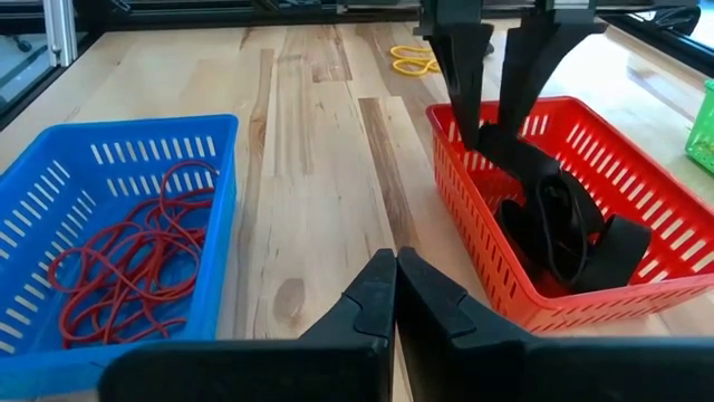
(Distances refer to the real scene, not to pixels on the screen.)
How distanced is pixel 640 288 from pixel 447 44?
0.147 metres

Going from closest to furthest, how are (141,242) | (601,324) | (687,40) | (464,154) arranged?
(601,324), (141,242), (464,154), (687,40)

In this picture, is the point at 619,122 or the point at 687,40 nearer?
the point at 619,122

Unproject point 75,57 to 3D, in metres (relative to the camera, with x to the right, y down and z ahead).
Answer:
(-0.338, -0.167, 0.419)

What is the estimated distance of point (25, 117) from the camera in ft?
1.073

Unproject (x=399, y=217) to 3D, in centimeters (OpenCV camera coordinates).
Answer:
(2.5, 1.1, 24.7)

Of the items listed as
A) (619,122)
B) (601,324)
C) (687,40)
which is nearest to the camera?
(601,324)

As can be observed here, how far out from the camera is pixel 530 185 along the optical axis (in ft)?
0.690

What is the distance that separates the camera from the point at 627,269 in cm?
18.4

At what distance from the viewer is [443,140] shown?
21.7 centimetres

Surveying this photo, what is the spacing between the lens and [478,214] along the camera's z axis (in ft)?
0.603

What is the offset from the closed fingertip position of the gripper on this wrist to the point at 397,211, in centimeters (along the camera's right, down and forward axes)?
(1.3, -1.1, 14.1)

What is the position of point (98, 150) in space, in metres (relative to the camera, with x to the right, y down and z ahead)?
(-0.167, -0.032, 0.226)

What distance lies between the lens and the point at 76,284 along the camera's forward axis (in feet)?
0.639

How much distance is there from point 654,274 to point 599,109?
0.711 ft

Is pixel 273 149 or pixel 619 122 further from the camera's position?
pixel 619 122

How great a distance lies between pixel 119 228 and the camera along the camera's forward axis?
8.92 inches

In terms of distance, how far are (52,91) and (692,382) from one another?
1.625 ft

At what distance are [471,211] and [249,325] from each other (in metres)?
0.132

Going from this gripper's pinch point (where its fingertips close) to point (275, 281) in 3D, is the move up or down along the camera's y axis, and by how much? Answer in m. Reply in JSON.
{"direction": "down", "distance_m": 0.028}

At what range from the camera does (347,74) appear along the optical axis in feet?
1.323

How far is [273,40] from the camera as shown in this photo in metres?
0.471

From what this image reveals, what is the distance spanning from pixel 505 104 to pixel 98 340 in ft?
0.835

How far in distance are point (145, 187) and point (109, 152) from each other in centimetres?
3.0

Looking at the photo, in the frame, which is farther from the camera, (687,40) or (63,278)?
(687,40)

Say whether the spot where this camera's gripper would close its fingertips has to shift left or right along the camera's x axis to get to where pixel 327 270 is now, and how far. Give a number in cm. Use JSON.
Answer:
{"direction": "left", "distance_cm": 3.2}

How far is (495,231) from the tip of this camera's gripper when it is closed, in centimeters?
7.4
